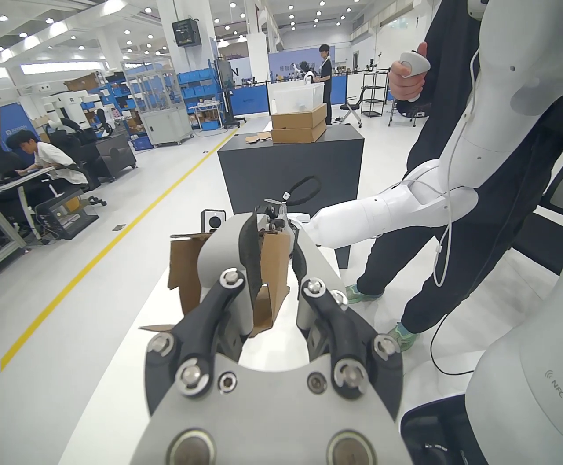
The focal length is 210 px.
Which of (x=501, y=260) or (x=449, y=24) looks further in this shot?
(x=501, y=260)

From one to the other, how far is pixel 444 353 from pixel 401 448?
139.3cm

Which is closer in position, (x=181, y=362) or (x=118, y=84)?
(x=181, y=362)

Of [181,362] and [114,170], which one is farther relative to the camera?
[114,170]

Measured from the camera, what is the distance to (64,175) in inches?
90.53

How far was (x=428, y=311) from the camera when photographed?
0.88 metres

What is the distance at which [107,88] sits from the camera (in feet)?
15.53

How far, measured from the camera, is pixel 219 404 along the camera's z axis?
0.05 metres

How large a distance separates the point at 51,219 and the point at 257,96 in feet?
19.05

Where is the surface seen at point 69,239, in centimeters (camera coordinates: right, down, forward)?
(-229.9, 4.9, 223.1)

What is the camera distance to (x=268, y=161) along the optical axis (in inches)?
42.12

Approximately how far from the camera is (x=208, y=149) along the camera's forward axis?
175.25 inches

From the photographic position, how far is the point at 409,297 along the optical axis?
1.28 metres

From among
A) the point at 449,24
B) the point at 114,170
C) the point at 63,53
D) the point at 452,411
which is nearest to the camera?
the point at 449,24

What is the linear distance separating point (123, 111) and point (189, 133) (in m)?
1.62

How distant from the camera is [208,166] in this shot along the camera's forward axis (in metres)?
3.56

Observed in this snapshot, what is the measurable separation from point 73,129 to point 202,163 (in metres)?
2.00

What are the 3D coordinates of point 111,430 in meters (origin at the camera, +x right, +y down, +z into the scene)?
(-0.331, 0.394, 0.381)

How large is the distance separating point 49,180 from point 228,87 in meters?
4.96

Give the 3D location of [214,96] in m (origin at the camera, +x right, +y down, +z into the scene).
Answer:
(-1.558, -3.582, 5.295)

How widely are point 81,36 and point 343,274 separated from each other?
842.8 centimetres

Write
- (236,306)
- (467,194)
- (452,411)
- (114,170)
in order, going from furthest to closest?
(114,170), (452,411), (467,194), (236,306)

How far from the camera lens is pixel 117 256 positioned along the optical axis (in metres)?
1.89
